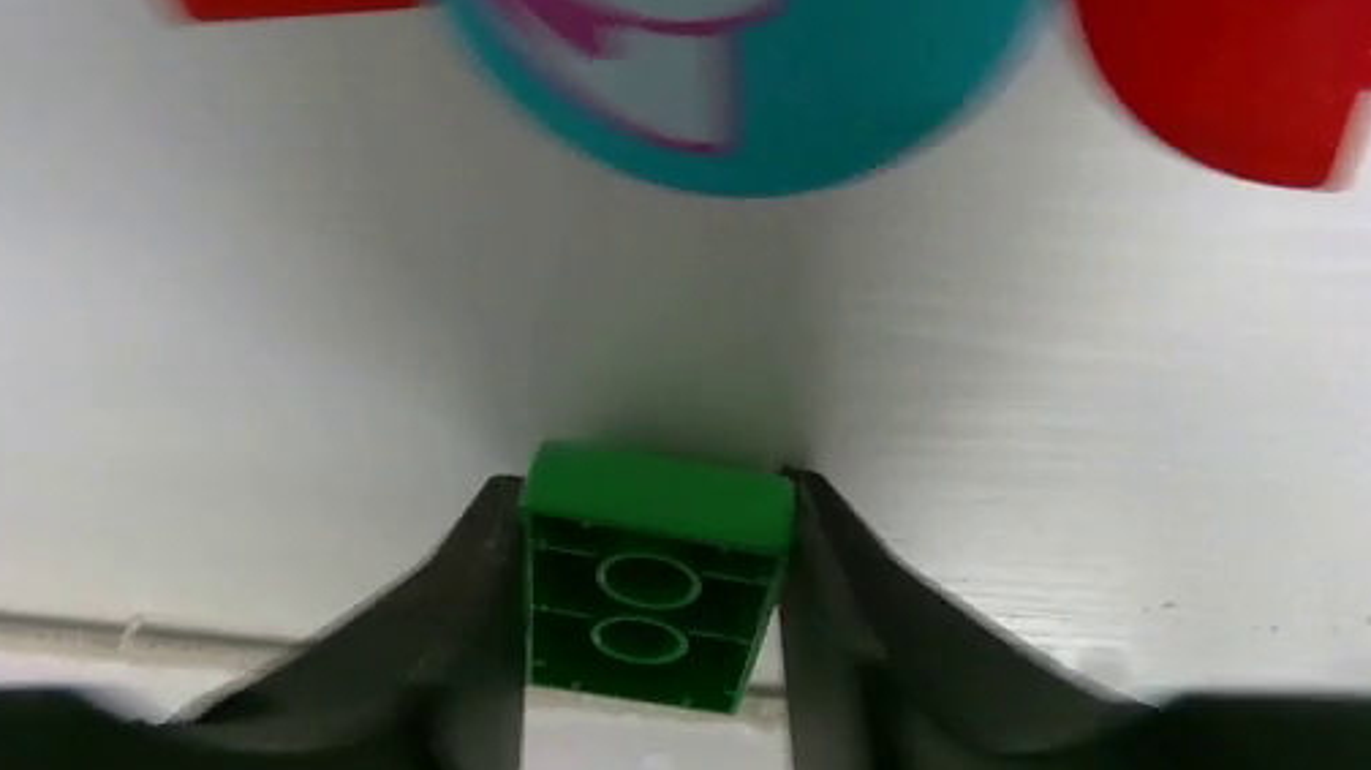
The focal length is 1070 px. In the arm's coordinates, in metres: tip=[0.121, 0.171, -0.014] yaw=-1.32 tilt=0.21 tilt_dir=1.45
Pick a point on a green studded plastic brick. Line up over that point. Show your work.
Green studded plastic brick: at (654, 553)
Where the gripper would land: (657, 489)
Offset right in the image: about 0.003 m
Offset up in the image: about 0.013 m, ignoring height (the point only appears below the landing spot because of the viewpoint)
Image right, in the arm's axes = (cos(yaw), sin(yaw)) = (cos(-1.32), sin(-1.32)) = (0.248, -0.969)
Image up, in the arm's axes = (-sin(yaw), cos(yaw)) = (0.969, 0.248)
Move = offset right * image right + offset up * image up = 0.003 * (0.248, -0.969) + 0.013 * (0.969, 0.248) = (0.013, 0.000) m
New position = tip + move = (0.121, 0.171) + (0.013, 0.000) = (0.134, 0.171) m
Distance to move = sqrt(0.013^2 + 0.000^2) = 0.013 m
Lined up already (within 0.02 m)? 0.013 < 0.02, so yes
